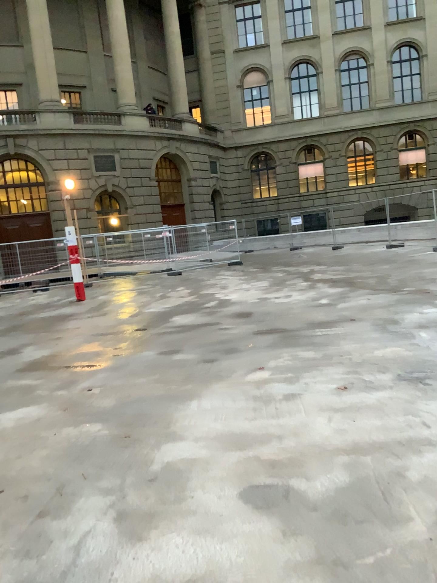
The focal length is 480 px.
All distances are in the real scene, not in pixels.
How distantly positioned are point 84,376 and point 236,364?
1.52 meters

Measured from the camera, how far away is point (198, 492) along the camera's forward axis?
2.39m

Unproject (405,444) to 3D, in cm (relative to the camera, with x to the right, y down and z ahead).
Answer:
(103, 87, 265)

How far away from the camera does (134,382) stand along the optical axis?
14.5 feet

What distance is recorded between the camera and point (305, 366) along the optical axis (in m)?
4.40

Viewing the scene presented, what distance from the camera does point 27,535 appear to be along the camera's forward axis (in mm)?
2199

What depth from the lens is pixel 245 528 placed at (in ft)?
6.79

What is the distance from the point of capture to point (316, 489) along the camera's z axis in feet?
7.54

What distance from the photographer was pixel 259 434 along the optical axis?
2.98 m

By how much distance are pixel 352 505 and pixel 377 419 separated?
971 mm

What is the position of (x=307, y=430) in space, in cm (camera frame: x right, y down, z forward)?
(55, 89, 297)

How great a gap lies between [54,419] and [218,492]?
1755mm

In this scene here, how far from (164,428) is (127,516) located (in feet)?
3.30

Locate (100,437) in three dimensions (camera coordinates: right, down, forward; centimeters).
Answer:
(-77, 100, 319)

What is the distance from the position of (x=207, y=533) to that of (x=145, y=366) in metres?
2.95

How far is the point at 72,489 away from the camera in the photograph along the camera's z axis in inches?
100

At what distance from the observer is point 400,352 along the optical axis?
4492 mm
